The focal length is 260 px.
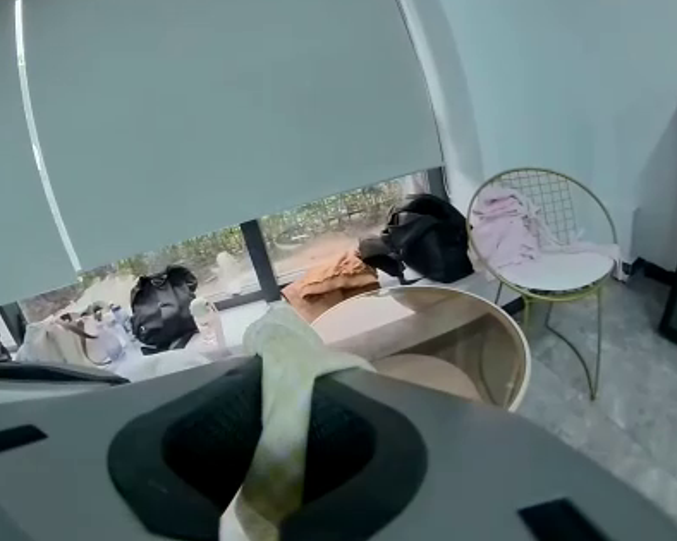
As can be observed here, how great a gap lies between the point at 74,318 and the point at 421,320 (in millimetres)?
1501

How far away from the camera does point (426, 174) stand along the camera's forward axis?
1.250 m

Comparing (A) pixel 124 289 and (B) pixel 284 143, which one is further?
(A) pixel 124 289

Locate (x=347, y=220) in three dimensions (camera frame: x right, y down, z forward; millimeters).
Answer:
(56, -267, 1405)

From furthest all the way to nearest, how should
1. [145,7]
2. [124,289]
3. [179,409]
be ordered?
[124,289] → [145,7] → [179,409]

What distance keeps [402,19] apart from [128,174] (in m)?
1.358

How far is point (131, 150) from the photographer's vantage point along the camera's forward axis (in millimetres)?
725

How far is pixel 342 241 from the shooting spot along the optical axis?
141.8 centimetres

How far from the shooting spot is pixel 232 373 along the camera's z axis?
94 millimetres

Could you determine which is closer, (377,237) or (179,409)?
(179,409)

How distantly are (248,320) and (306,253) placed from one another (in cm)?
49.2

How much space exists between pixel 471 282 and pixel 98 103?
165.4 centimetres

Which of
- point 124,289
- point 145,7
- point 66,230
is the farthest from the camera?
point 124,289

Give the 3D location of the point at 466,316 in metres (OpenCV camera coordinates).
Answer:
(0.420, 0.156, 0.857)

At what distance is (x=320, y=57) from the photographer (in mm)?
812

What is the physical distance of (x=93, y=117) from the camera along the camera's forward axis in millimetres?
621

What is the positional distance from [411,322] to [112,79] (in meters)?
1.530

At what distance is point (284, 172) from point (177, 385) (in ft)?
3.163

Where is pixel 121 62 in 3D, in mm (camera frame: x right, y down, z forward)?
(-814, -806, 577)

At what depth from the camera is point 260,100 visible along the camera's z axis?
81.0 cm

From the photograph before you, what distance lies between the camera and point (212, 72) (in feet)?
2.352

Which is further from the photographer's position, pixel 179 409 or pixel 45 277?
pixel 45 277

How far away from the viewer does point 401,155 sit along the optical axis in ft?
3.408
